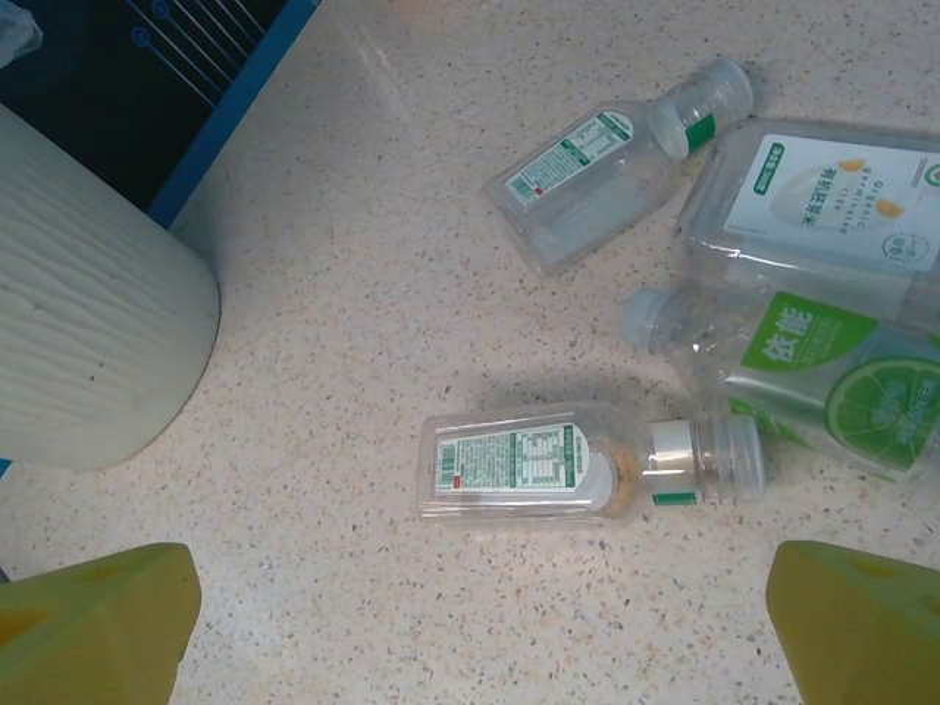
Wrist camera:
Determine the left-right offset of the lime label at (823, 375) from the fingertips. Answer in centimetres. Return JSON. Count right as positive.
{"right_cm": 14.3}

Please say whether the green-edged label at (570, 159) lies to the right of the robot's hand. Return JSON.
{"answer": true}

In gripper-forward terms, how far away is the lime label at (823, 375) from the tips in centimetres? Return JSON.
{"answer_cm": 14.0}

Hey, is the white label at (815, 199) within 10 centimetres of your fingertips right now? Return JSON.
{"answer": false}

How far forward, along the gripper's axis, is the green-edged label at (570, 159) from the tips of the jaws in centimetres? Return JSON.
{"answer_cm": 27.5}

